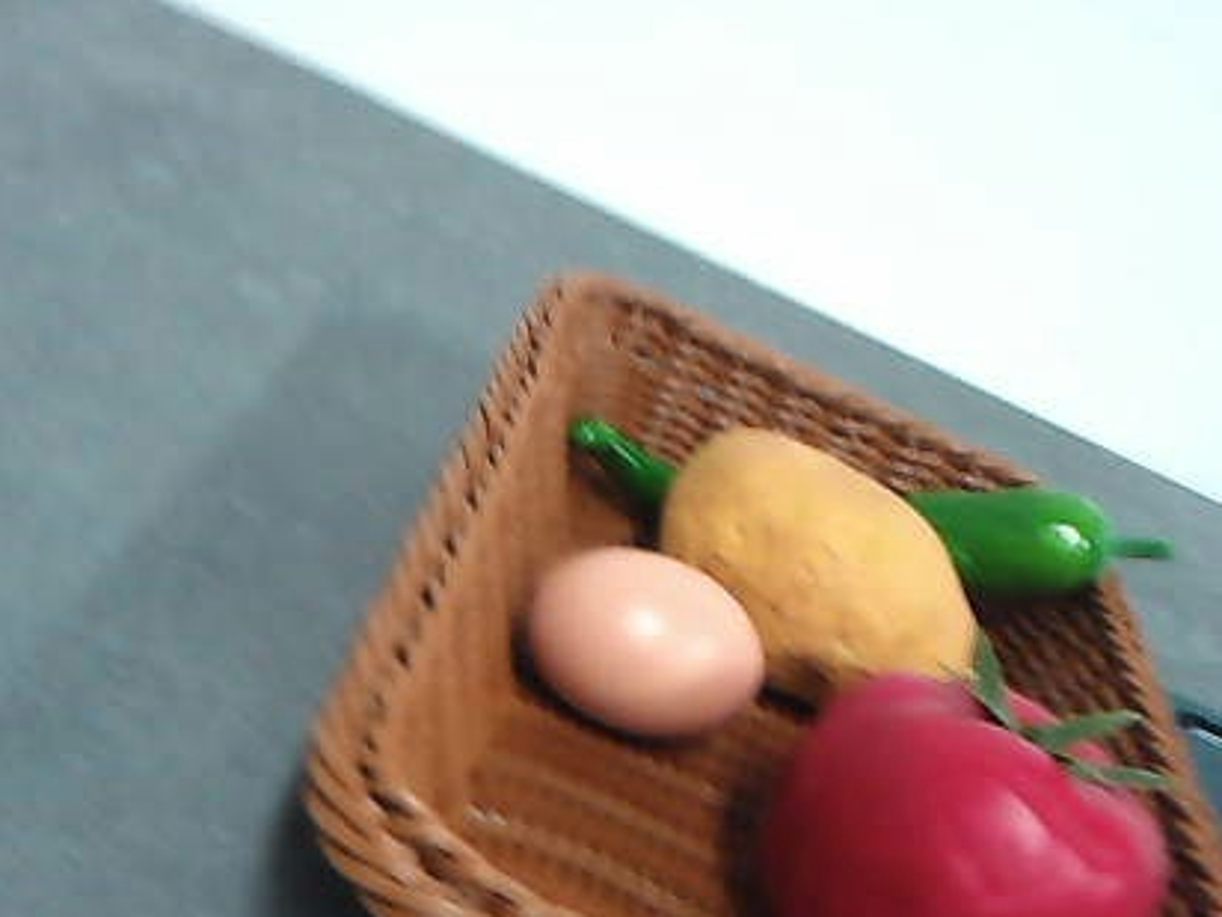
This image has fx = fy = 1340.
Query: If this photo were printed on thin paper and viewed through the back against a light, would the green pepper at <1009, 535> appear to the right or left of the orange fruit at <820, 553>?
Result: Left
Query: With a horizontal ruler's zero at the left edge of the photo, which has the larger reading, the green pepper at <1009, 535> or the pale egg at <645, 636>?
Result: The green pepper
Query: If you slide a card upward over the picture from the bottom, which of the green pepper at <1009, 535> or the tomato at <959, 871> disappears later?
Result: The green pepper
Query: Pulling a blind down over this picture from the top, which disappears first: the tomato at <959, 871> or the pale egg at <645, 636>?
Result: The pale egg
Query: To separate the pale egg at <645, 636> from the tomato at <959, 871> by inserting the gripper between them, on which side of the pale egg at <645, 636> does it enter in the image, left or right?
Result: Right
